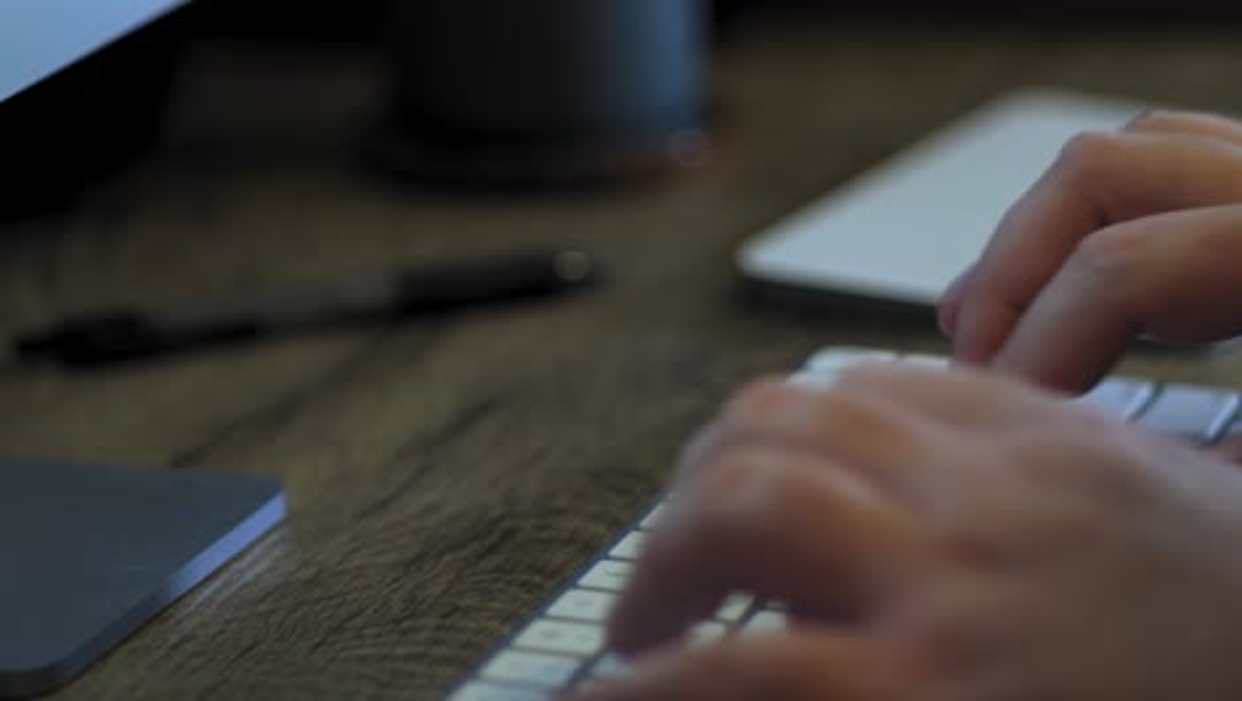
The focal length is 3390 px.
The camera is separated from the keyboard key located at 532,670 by 0.544 metres.
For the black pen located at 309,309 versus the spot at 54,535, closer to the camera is the spot at 54,535.
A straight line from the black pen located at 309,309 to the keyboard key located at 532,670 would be 0.239 metres long.
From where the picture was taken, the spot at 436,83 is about 0.885 metres away.
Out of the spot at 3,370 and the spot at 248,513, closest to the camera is the spot at 248,513.
